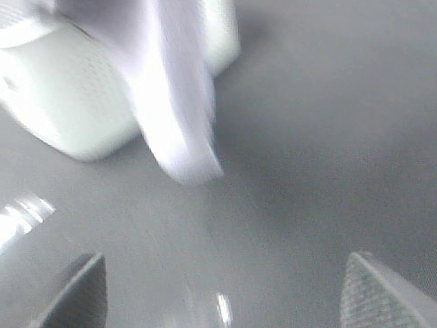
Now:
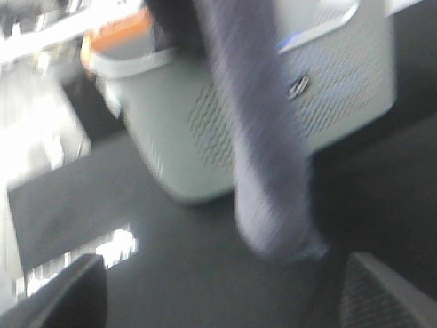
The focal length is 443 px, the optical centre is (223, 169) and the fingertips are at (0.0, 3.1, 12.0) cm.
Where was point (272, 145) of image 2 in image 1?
[190, 86]
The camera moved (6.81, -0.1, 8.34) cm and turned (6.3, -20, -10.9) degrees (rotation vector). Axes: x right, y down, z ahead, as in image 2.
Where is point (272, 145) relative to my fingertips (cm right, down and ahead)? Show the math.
Same point in image 1: (190, 86)
Lens distortion: small
With the camera's turn undone = (190, 86) rotated by (-6.3, 20, 10.9) degrees = (359, 144)
Parallax in x = 359 − 272 = 87 px
Pixels from centre = 359 − 223 = 136 px
Depth = (focal length × move right − pixels from centre × move ahead) / parallax = (443 × 6.81 − 136 × 8.34) / 87 = (3016.83 − 1134.24) / 87 = 1882.59 / 87 = 21.6 cm
Right of the camera = (x − centre x) × depth / focal length = (272 − 223) × 21.6 / 443 = 2.4 cm
Down from the camera = (y − centre y) × depth / focal length = (145 − 169) × 21.6 / 443 = -1.2 cm
From the fingertips = (right, down, depth) − fingertips = (2.4, -1.2, 21.6) − (0.0, 3.1, 12.0) = (2.4, -4.3, 9.6) cm
Between the fingers? no
